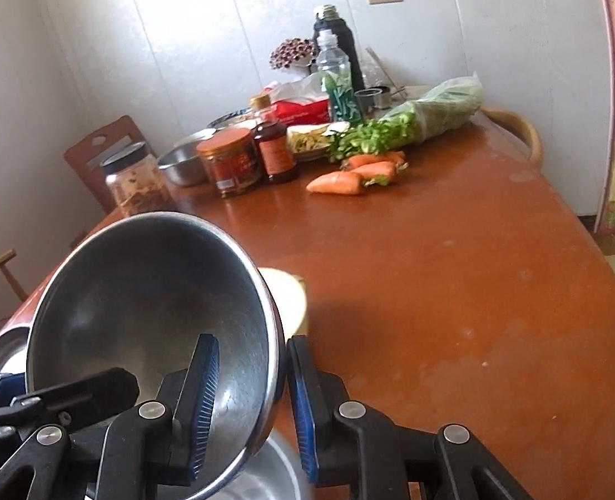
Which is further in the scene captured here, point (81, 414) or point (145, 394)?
point (145, 394)

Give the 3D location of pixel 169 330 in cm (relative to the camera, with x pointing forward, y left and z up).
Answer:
(14.6, 6.3, -3.7)

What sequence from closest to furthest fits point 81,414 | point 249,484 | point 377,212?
point 81,414, point 249,484, point 377,212

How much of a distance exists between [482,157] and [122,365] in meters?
0.58

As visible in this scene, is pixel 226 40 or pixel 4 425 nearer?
pixel 4 425

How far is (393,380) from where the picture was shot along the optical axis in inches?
9.60

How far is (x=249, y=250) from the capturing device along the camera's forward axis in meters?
0.43

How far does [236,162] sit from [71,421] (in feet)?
1.65

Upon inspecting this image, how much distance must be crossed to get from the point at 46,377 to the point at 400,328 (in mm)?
261

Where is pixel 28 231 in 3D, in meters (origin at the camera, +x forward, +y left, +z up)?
(0.996, 1.056, 0.077)

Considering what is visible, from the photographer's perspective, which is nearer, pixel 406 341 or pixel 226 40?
pixel 406 341

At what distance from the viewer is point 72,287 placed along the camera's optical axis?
131 mm

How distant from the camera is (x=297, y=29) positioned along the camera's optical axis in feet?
3.45

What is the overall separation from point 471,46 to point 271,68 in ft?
2.50

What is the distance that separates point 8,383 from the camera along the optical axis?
0.10 metres

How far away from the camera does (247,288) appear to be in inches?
4.82

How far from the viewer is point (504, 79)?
104.1 centimetres

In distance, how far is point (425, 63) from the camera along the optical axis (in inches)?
42.01

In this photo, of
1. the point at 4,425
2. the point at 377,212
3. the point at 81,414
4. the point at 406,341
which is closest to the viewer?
the point at 4,425

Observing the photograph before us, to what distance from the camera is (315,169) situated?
1.954 feet

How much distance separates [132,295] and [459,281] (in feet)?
0.94

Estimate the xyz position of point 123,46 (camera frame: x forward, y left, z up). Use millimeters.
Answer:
(1102, 733, 866)

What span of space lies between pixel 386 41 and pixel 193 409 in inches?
50.48
